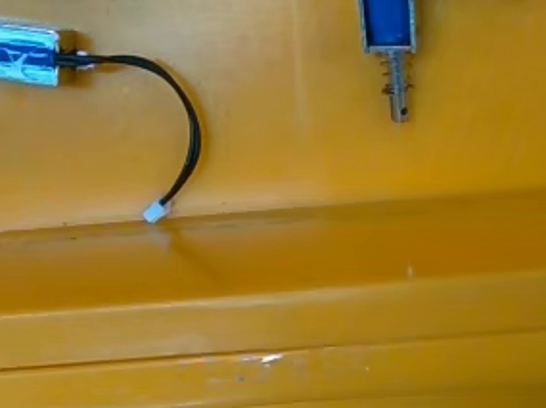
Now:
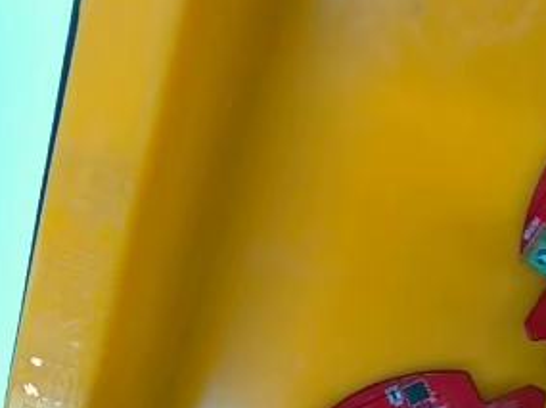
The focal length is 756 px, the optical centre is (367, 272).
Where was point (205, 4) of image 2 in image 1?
out of view
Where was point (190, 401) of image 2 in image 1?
out of view
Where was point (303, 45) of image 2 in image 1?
out of view
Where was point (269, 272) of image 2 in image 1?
out of view
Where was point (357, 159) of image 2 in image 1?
out of view
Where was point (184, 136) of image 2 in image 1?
out of view
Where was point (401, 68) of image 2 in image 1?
out of view
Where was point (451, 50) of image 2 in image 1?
out of view
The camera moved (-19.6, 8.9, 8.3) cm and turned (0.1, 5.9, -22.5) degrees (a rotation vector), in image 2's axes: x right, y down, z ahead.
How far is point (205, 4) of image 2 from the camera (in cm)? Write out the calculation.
In image 1: out of view, so can't triangulate
Depth ≈ 12.9 cm
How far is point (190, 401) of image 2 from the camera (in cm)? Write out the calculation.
In image 1: out of view, so can't triangulate
Depth ≈ 21.2 cm
